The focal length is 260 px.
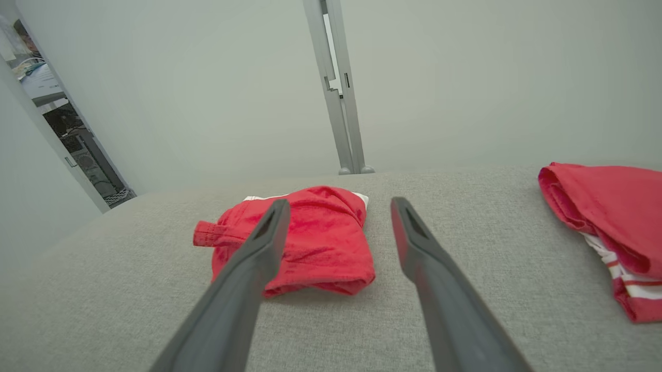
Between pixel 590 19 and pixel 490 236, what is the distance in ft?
1.802

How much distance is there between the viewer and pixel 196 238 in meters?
0.230

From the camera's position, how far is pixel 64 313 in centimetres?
29.8

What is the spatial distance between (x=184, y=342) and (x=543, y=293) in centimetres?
25.6

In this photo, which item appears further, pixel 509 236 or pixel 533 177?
pixel 533 177

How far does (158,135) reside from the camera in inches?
36.10

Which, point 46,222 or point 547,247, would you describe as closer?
point 547,247

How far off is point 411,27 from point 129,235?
0.691 metres

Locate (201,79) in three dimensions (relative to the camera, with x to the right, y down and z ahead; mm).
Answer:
(-385, -314, 753)

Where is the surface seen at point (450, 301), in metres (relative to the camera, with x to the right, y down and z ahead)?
(0.030, 0.030, 0.065)

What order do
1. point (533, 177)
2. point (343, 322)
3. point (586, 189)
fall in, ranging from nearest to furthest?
point (343, 322), point (586, 189), point (533, 177)

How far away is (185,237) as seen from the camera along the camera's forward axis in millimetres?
377

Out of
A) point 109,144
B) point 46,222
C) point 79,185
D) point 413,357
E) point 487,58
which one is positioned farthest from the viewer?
point 109,144

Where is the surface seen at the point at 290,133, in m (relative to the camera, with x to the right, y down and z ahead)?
(-0.123, -0.157, 0.774)

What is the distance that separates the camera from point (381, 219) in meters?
0.319

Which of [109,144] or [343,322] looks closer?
[343,322]

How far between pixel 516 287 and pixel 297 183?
0.350 metres

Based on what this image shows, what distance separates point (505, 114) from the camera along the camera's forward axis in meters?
0.597

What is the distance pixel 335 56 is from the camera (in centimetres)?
63.0

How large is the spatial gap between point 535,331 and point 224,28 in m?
0.825

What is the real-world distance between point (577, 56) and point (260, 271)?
0.739 metres

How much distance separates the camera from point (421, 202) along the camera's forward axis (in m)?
0.334

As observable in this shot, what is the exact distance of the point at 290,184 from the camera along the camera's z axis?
0.470m
